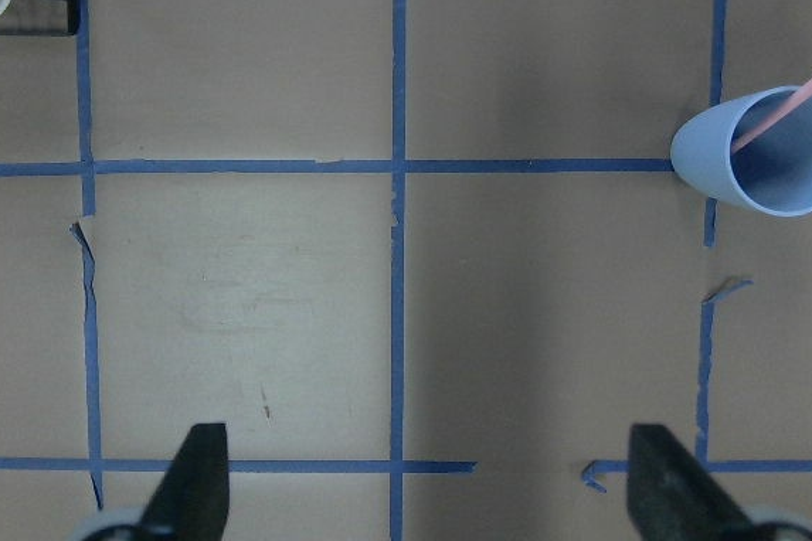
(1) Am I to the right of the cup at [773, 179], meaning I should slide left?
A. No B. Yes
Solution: A
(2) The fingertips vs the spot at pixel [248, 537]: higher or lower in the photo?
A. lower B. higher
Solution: B
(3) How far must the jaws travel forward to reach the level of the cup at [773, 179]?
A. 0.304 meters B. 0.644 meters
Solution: A
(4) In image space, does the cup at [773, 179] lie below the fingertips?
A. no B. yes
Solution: A
